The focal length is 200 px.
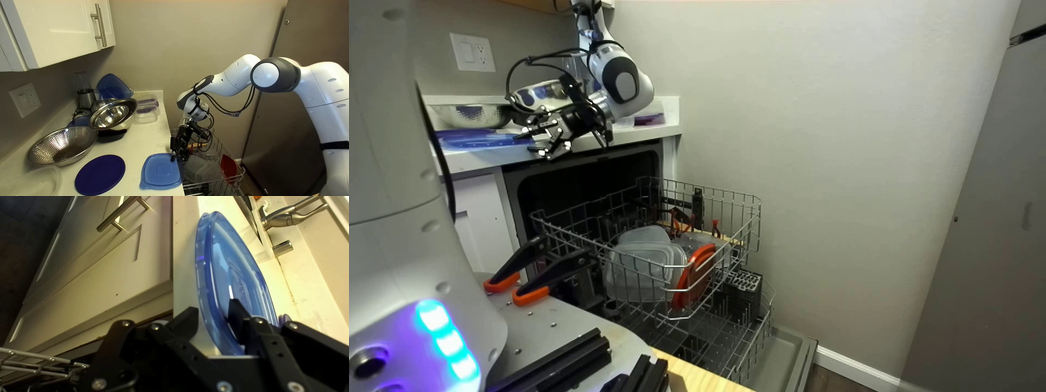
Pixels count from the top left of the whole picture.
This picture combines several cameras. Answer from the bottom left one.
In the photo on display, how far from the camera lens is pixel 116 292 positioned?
1.006ft

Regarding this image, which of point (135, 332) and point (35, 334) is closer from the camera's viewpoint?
point (135, 332)

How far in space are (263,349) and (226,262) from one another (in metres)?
0.126

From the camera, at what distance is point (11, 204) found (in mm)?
949

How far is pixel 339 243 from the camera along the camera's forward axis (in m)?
0.696

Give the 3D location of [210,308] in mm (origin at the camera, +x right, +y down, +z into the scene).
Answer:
(26, 11, 153)

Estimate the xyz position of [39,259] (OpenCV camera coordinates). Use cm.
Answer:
(-65.7, -16.7, 96.2)

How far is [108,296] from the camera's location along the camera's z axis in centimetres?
31.7

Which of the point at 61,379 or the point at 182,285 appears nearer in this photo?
the point at 182,285

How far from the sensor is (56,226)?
1.094m

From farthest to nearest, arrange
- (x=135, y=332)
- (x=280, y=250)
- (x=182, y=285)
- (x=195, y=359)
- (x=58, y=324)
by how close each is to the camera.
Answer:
1. (x=280, y=250)
2. (x=58, y=324)
3. (x=182, y=285)
4. (x=135, y=332)
5. (x=195, y=359)

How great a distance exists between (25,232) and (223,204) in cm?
102.2

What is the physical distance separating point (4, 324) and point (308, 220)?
1259 mm

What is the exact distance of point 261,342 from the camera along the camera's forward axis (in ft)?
0.336

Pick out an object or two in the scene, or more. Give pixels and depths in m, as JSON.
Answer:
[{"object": "lid", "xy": [234, 269], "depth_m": 0.220}]

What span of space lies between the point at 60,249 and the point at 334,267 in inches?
37.64

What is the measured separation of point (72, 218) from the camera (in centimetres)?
83.8

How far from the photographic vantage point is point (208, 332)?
0.147 meters
